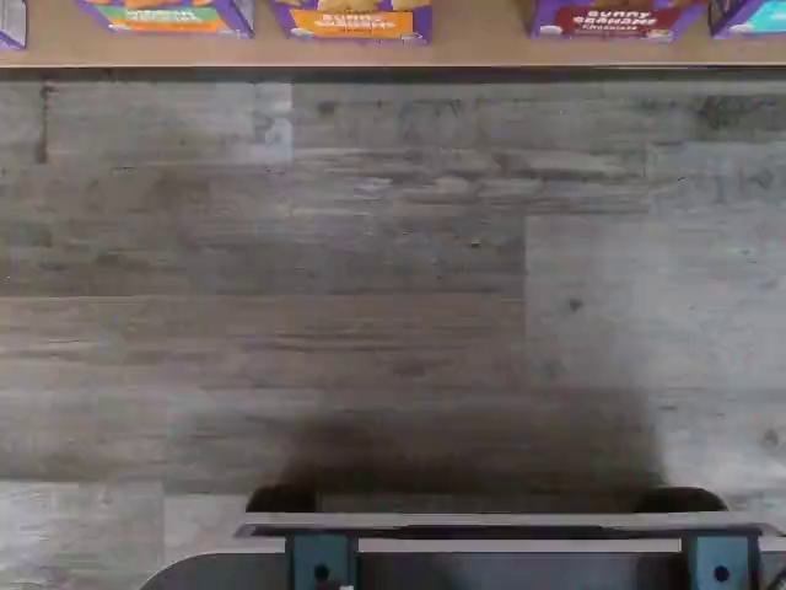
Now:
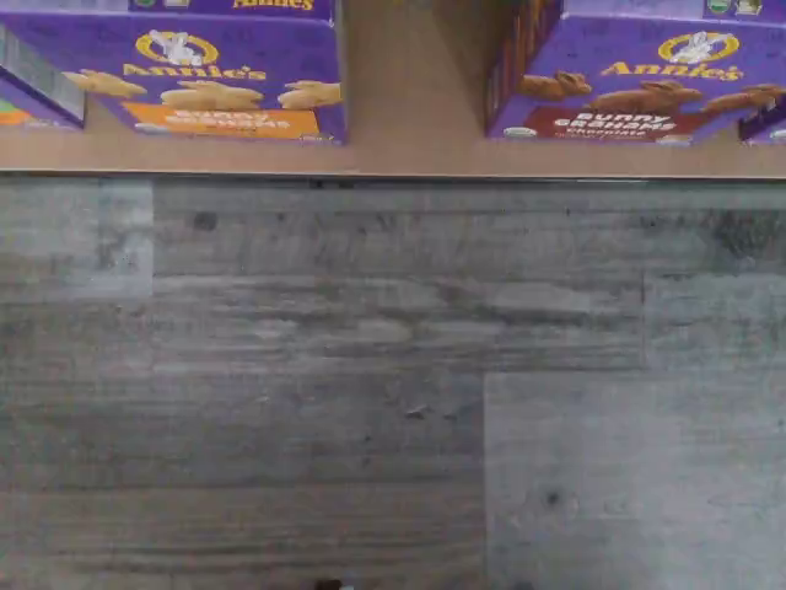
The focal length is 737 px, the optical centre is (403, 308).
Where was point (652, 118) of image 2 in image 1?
[639, 14]
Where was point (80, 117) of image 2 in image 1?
[251, 26]
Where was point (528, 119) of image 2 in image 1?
[555, 18]
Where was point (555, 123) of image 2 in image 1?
[574, 20]
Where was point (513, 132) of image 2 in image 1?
[546, 29]
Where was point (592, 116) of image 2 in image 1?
[598, 13]
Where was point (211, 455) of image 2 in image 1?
[333, 272]
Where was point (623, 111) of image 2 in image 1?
[617, 8]
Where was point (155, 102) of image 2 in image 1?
[312, 8]
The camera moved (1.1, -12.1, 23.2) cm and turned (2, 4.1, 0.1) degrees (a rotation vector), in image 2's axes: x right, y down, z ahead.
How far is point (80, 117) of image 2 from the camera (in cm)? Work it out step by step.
In image 1: (251, 26)
Lens distortion: small
Corrected for the turn = (251, 26) rotated by (-2, -4.1, -0.1) degrees = (197, 51)
Disparity in x = 197 − 80 = 117 px
Pixels from centre = 197 − 403 = -206 px
Depth = (focal length × move right − pixels from centre × move ahead) ÷ disparity = (737 × 1.1 − (-206) × 23.2) ÷ 117 = (810.7 − (-4779.2)) ÷ 117 = 5589.9 ÷ 117 = 47.8 cm
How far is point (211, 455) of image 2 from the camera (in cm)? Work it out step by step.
In image 1: (333, 272)
Lens distortion: small
Corrected for the turn = (333, 272) rotated by (-2, -4.1, -0.1) degrees = (279, 298)
Disparity in y = 298 − 455 = -157 px
Pixels from centre = 298 − 308 = -10 px
Depth = (focal length × move down − pixels from centre × move ahead) ÷ disparity = (737 × (-12.1) − (-10) × 23.2) ÷ (-157) = (-8917.7 − (-232)) ÷ (-157) = -8685.7 ÷ (-157) = 55.3 cm
